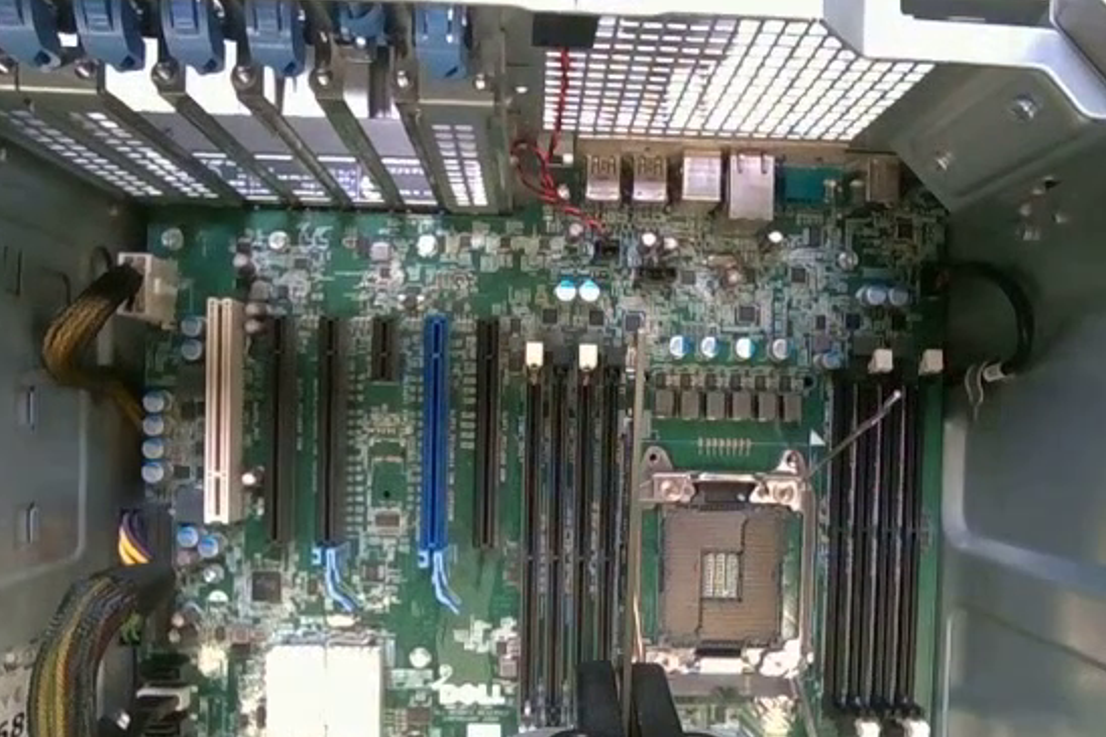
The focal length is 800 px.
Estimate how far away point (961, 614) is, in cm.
31.2
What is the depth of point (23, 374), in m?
0.253
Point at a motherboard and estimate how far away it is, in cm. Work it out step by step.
Position in the image: (465, 455)
Edge pixels: (170, 527), (936, 478)
Size in pixels = sqrt((936 - 170)^2 + (527 - 478)^2) = 768 px
Actual size ≈ 31.1 cm
Depth = focal length * actual size / size in pixels = 800 * 31.1 / 768 = 32.4 cm
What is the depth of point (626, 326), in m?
0.321
